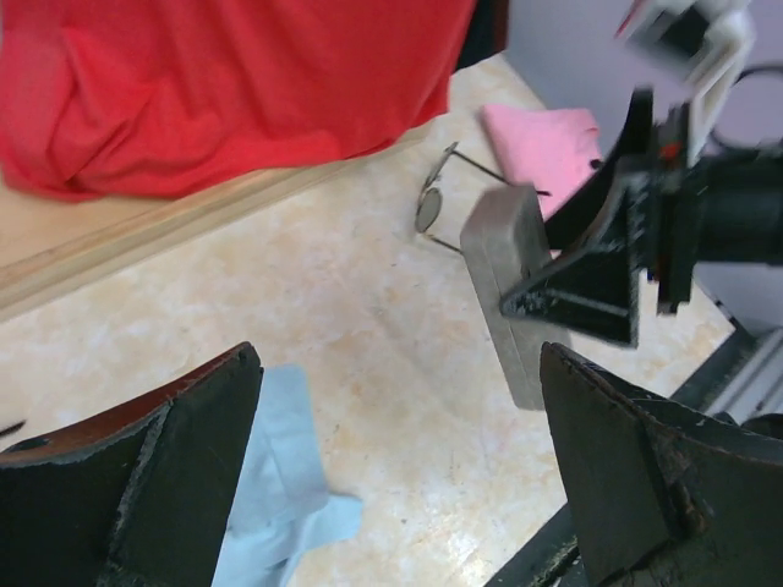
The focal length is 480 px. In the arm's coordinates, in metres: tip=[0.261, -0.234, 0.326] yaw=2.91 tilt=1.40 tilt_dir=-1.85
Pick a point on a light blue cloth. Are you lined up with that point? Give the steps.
Light blue cloth: at (286, 514)
Where the gripper would land if it went straight down: (301, 488)
Offset right in the picture ≈ -0.010 m
Offset up in the picture ≈ -0.021 m
Picture right, in the arm's axes = (cos(yaw), sin(yaw)) = (cos(2.91), sin(2.91)) = (-0.973, 0.230)
Picture up, in the arm's axes = (-sin(yaw), cos(yaw)) = (-0.230, -0.973)
Move = offset right × picture right + offset up × picture up = -0.010 × (-0.973, 0.230) + (-0.021) × (-0.230, -0.973) = (0.015, 0.018) m
New position = tip + move = (0.261, -0.234) + (0.015, 0.018) = (0.276, -0.216) m
Length of the move = √(0.015² + 0.018²) = 0.023 m
Lined up (within 0.02 m)? 0.023 ≥ 0.02, so no
